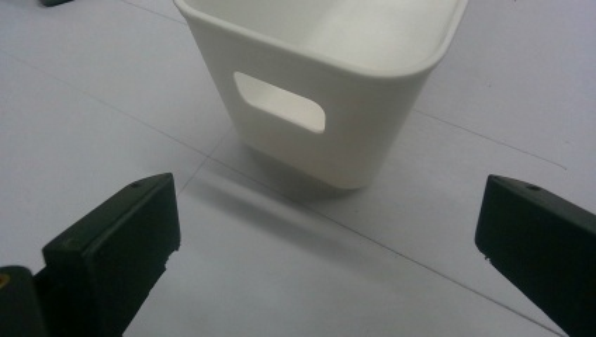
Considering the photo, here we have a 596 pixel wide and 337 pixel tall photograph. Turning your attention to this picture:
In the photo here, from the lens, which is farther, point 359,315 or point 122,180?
point 122,180

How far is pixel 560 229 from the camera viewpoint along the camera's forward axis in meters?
0.067

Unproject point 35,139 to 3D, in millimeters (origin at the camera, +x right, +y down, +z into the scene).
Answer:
(-170, -18, 197)

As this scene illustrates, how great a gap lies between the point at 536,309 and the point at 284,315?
12.0 centimetres

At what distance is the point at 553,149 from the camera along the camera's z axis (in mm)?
185

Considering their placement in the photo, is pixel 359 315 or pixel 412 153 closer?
pixel 359 315

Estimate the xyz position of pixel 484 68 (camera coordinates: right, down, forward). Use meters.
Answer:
(0.134, -0.072, 0.217)

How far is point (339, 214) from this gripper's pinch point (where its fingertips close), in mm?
61

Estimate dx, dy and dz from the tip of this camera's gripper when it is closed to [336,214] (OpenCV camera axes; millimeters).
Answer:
(13, 19, 56)

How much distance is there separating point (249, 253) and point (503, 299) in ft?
0.416

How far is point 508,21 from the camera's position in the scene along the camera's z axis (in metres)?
0.240

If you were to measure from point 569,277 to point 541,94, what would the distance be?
18.9cm

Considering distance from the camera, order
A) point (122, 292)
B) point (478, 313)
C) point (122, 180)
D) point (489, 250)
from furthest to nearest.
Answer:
point (122, 180) > point (478, 313) > point (489, 250) > point (122, 292)

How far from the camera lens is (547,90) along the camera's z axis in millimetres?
207

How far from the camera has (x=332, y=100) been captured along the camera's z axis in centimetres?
10.1

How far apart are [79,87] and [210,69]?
0.150 meters

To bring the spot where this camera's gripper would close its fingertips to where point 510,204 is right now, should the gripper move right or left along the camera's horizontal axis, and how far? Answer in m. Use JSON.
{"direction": "right", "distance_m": 0.047}

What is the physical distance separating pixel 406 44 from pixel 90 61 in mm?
239

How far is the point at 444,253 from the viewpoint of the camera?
0.157 metres

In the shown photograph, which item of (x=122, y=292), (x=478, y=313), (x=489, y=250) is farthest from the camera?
(x=478, y=313)

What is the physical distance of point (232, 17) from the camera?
0.475 feet

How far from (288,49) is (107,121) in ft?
0.547

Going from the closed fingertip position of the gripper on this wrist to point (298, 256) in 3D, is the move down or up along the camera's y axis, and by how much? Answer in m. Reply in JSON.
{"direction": "down", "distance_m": 0.039}

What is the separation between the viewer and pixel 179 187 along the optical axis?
0.585 feet

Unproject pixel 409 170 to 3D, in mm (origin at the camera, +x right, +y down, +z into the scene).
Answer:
(66, 2, 180)

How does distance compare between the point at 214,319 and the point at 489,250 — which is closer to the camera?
the point at 489,250

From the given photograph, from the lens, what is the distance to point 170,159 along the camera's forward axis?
188mm
